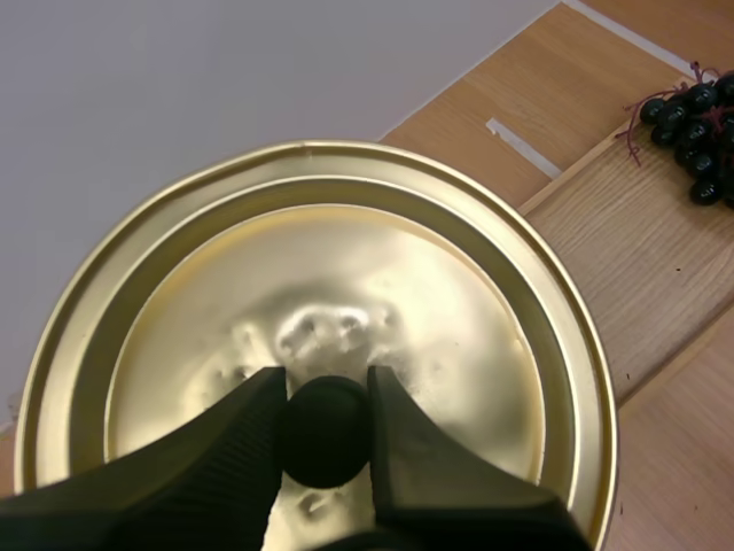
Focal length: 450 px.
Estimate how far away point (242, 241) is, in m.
0.145
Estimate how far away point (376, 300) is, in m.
0.142
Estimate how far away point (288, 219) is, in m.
0.147
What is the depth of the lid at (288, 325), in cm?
13.4
